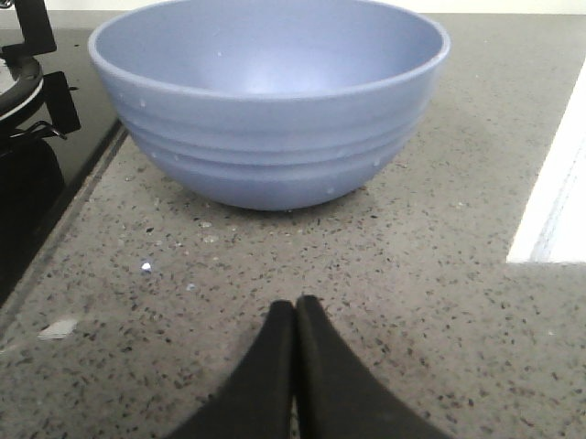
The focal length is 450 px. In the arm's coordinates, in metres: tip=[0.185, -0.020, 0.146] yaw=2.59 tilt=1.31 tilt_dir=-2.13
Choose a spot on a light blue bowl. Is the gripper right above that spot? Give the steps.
Light blue bowl: at (270, 110)
Spot straight below the gripper: (298, 403)
Offset right in the image ≈ -0.007 m
Offset up in the image ≈ 0.054 m
Image right, in the arm's axes = (cos(yaw), sin(yaw)) = (cos(2.59), sin(2.59)) = (-0.852, 0.524)
Image up, in the arm's axes = (-sin(yaw), cos(yaw)) = (-0.524, -0.852)
Move = offset right × image right + offset up × image up = -0.007 × (-0.852, 0.524) + 0.054 × (-0.524, -0.852) = (-0.022, -0.050) m
New position = tip + move = (0.185, -0.020) + (-0.022, -0.050) = (0.163, -0.070) m
Length of the move = √((-0.022)² + (-0.050)²) = 0.055 m
Lined up (within 0.02 m)? 0.055 ≥ 0.02, so no
